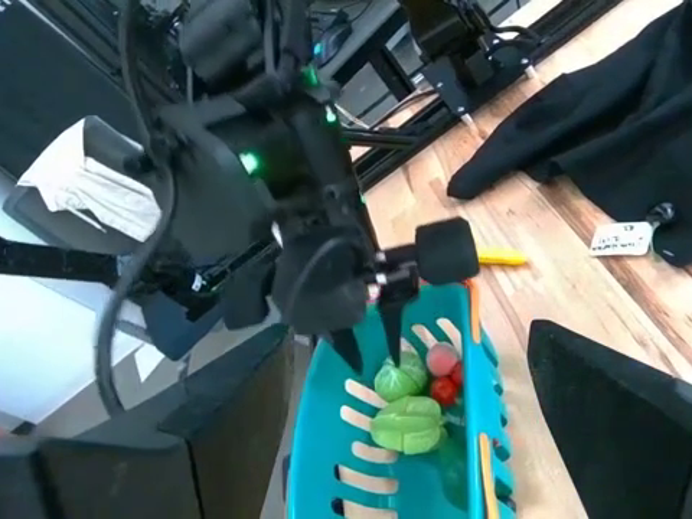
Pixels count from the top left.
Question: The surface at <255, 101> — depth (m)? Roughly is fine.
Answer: Approximately 0.26 metres.

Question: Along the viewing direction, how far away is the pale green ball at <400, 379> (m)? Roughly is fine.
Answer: Approximately 0.43 metres.

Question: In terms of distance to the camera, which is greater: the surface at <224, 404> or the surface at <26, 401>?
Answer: The surface at <26, 401>.

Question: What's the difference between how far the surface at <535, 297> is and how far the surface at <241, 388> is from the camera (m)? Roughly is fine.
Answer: Approximately 0.36 metres.

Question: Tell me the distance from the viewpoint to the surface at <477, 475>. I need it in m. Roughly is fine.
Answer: Approximately 0.27 metres.

